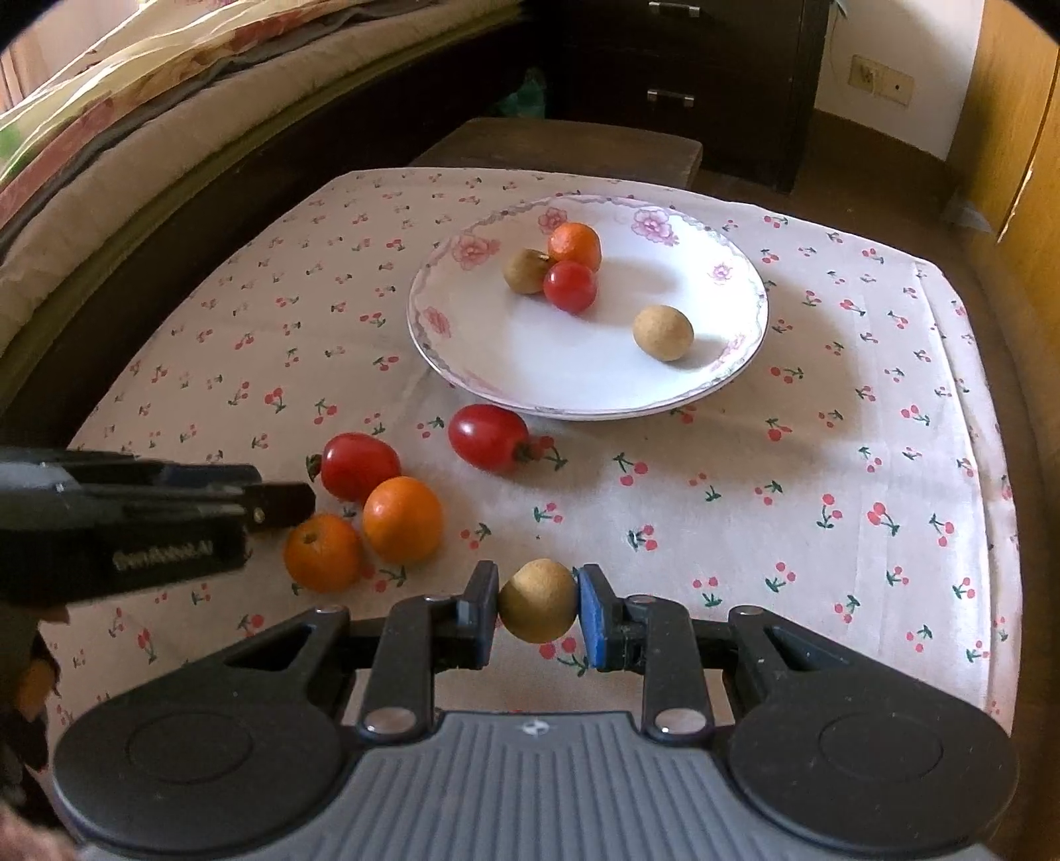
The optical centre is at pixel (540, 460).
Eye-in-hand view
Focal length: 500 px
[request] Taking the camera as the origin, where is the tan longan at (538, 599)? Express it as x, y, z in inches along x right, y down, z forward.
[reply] [0.1, 1.4, 4.9]
